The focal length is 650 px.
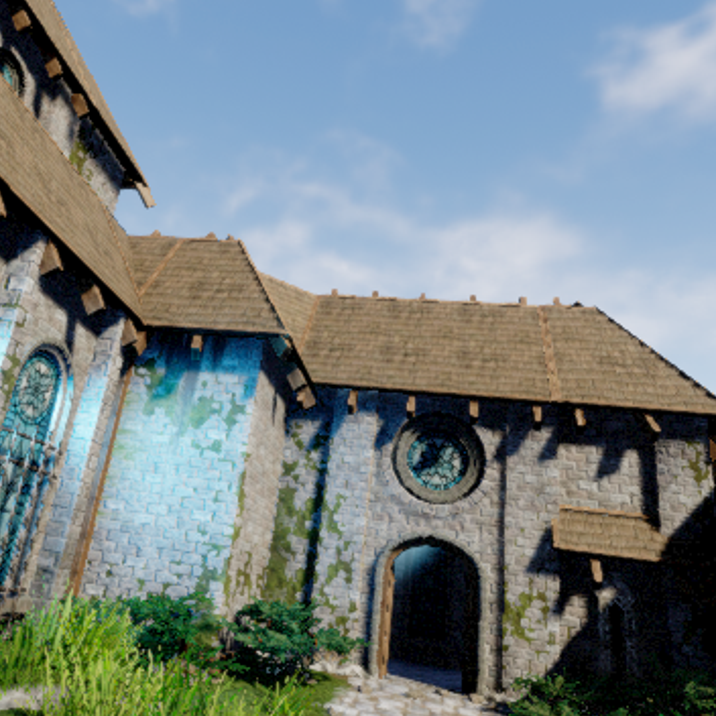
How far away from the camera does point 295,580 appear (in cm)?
1431

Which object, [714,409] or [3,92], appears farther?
[714,409]

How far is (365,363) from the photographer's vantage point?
622 inches

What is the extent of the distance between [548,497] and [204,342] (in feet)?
25.7

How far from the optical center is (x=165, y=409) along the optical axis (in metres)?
12.7

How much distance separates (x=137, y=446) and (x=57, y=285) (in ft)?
11.9

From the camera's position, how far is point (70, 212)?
11162mm

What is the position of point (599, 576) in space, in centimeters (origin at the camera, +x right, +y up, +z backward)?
(446, -410, -1328)

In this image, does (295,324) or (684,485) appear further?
(295,324)

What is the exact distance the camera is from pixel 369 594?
14.0 meters

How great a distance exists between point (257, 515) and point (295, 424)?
9.11 feet

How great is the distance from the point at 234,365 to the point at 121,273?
310 centimetres

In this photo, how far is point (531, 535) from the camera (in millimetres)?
14096

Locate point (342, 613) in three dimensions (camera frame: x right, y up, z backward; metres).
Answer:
(-0.41, -5.24, -13.83)

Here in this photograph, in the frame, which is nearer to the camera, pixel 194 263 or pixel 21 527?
pixel 21 527

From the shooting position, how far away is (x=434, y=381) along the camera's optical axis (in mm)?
15215

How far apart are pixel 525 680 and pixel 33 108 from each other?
50.7ft

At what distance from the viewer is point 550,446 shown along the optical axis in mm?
14676

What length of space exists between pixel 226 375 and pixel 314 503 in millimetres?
3883

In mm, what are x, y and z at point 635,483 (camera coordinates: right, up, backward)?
(5626, -2538, -14490)

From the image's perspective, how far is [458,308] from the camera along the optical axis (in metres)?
17.7

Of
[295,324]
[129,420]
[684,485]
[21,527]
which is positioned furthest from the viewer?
[295,324]

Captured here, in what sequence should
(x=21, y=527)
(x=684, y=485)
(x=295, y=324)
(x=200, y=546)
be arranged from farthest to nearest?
(x=295, y=324) → (x=684, y=485) → (x=200, y=546) → (x=21, y=527)
